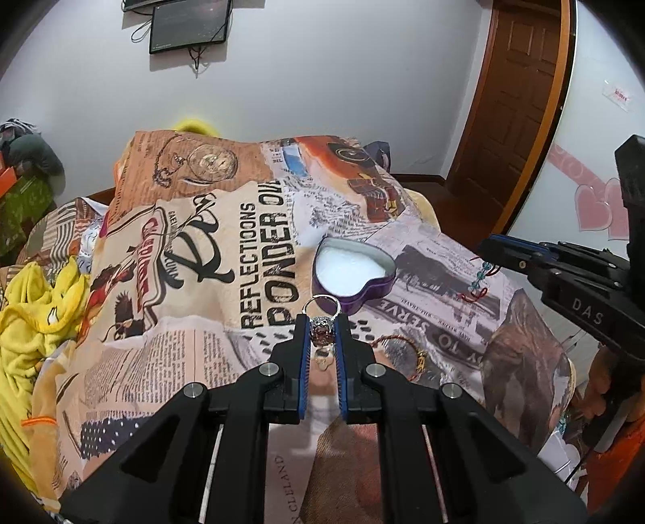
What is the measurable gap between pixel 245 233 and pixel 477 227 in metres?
1.929

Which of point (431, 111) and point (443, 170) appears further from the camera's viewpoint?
point (443, 170)

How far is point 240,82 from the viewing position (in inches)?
39.99

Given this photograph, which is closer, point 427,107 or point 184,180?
point 184,180

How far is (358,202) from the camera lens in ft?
1.500

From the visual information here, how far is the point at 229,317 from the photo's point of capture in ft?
0.781

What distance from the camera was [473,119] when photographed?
1559 mm

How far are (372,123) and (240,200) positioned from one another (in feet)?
4.884

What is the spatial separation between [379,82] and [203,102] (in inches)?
42.71

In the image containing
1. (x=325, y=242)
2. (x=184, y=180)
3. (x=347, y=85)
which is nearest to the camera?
(x=325, y=242)

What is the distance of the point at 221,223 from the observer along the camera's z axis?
1.089ft

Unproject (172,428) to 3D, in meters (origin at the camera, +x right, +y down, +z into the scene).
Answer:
(-0.044, 0.049, 0.050)

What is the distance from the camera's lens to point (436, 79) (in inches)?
53.42

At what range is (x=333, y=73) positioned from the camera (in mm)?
1160

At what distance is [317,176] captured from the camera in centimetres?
61.6

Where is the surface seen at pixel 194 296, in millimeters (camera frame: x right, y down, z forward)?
(-139, 39, 239)

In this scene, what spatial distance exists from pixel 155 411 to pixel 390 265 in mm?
286
